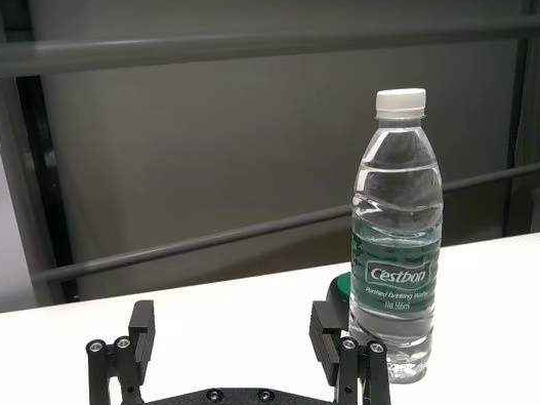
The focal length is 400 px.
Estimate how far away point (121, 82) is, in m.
0.816
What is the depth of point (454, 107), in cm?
110.1
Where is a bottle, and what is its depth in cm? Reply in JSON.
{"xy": [398, 191], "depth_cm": 27.9}
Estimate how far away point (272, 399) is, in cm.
10.5
